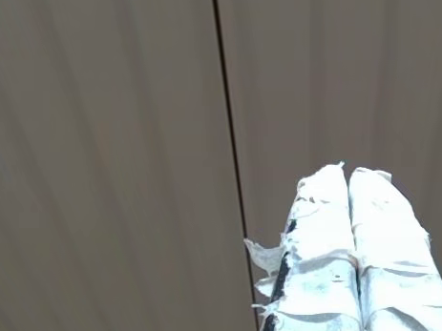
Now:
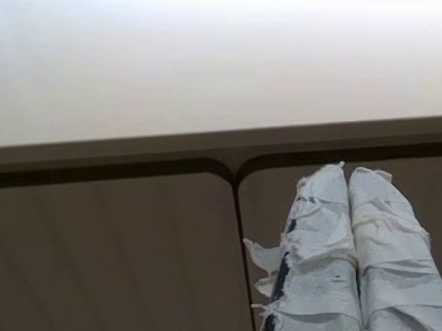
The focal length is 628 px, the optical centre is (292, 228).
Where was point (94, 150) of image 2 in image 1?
out of view
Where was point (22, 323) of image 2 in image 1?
out of view
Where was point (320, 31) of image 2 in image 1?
out of view
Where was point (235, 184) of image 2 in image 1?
out of view
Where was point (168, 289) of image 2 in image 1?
out of view
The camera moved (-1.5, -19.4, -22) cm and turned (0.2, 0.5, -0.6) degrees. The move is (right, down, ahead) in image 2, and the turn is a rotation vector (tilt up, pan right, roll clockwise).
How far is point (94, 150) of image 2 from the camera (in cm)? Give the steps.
In image 1: out of view, so can't triangulate
Estimated depth ≈ 43.5 cm
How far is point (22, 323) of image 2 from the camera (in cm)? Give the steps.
In image 1: out of view, so can't triangulate
Estimated depth ≈ 58.7 cm
